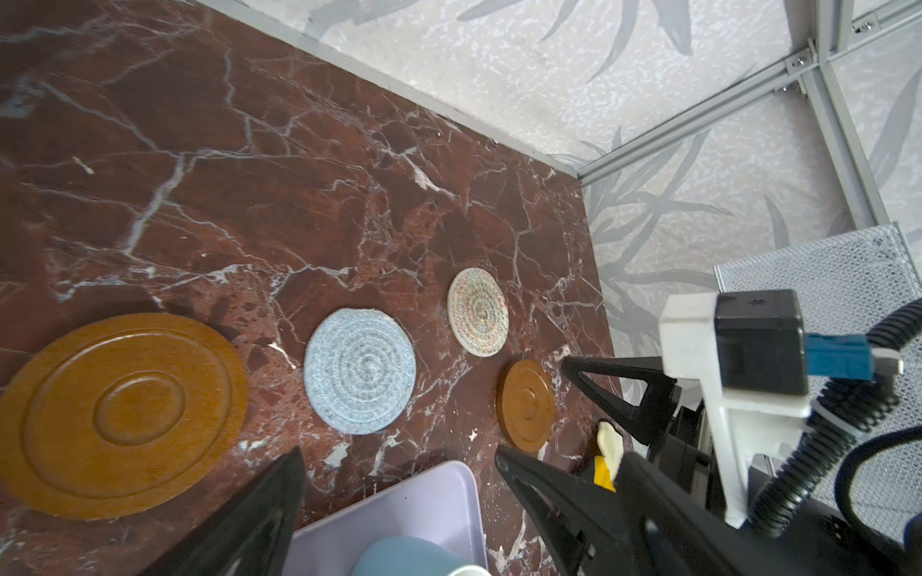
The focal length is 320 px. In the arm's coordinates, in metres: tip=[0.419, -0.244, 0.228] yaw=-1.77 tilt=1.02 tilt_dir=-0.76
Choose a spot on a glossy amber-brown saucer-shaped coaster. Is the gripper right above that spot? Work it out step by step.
Glossy amber-brown saucer-shaped coaster: pixel (123, 411)
Spot straight below the gripper: (271, 435)
Gap right in the picture ≈ -0.085 m
Gap up in the picture ≈ 0.017 m
Picture right, in the arm's axes = (cos(yaw), sin(yaw)) = (cos(-1.77), sin(-1.77)) = (-0.198, -0.980)
Picture up, in the arm's axes = (-sin(yaw), cos(yaw)) = (0.980, -0.198)
Move = gap right * picture right + gap up * picture up = -0.085 * (-0.198, -0.980) + 0.017 * (0.980, -0.198) = (0.033, 0.080) m
Target = tip + move = (0.419, -0.244) + (0.033, 0.080) = (0.452, -0.164) m
Distance to move = sqrt(0.033^2 + 0.080^2) = 0.087 m
Lined up (within 0.02 m)? 0.087 >= 0.02, so no
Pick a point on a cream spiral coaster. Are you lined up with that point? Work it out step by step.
Cream spiral coaster: pixel (478, 313)
Spot straight below the gripper: (271, 435)
Gap right in the picture ≈ 0.212 m
Gap up in the picture ≈ 0.123 m
Picture right, in the arm's axes = (cos(yaw), sin(yaw)) = (cos(-1.77), sin(-1.77)) = (-0.198, -0.980)
Picture up, in the arm's axes = (-sin(yaw), cos(yaw)) = (0.980, -0.198)
Move = gap right * picture right + gap up * picture up = 0.212 * (-0.198, -0.980) + 0.123 * (0.980, -0.198) = (0.079, -0.232) m
Target = tip + move = (0.419, -0.244) + (0.079, -0.232) = (0.498, -0.476) m
Distance to move = sqrt(0.079^2 + (-0.232)^2) = 0.245 m
Lined up (within 0.02 m)? 0.245 >= 0.02, so no
